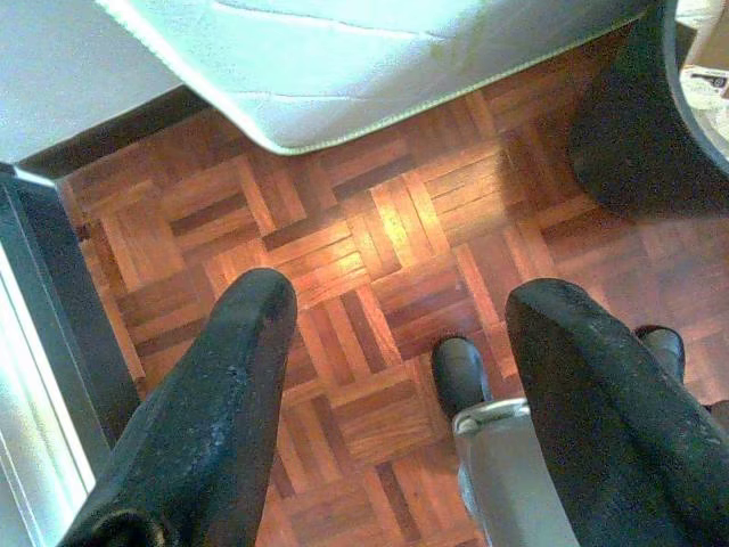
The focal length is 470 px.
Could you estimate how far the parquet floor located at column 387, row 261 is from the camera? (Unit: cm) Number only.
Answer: 67.8
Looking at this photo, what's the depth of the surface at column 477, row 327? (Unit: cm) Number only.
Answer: 66.9
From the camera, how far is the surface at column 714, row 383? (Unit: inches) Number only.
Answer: 25.4
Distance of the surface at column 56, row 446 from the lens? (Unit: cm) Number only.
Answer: 62.2
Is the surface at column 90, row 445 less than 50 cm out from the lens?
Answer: no
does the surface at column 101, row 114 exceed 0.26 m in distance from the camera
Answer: yes
